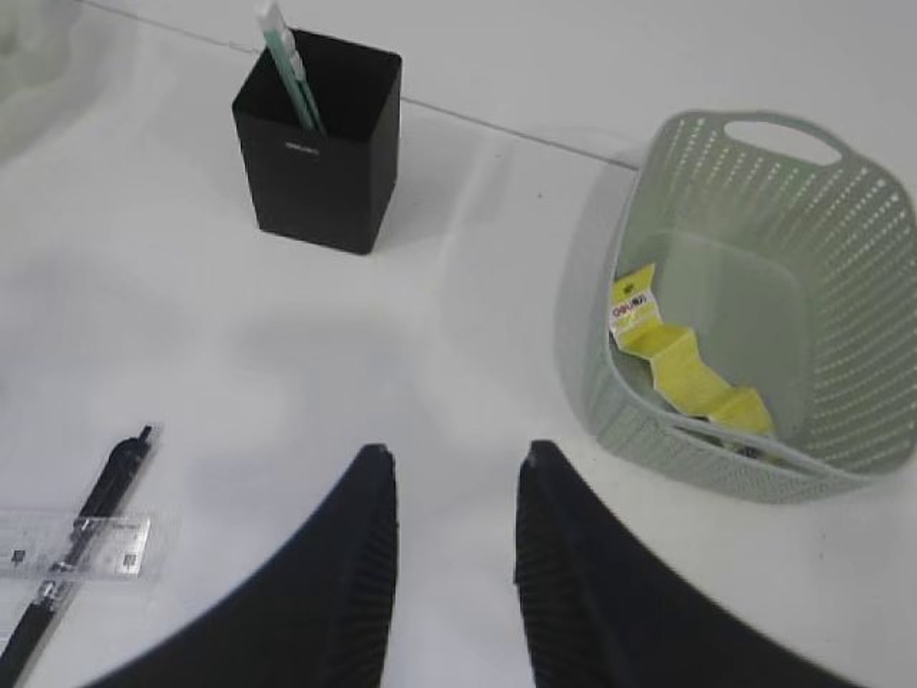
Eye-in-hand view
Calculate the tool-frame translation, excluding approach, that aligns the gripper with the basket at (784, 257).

22.4 cm right / 8.4 cm down

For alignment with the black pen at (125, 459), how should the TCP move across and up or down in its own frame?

16.2 cm left / 14.0 cm down

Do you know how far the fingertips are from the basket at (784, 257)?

41.1 cm

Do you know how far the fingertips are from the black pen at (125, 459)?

29.3 cm

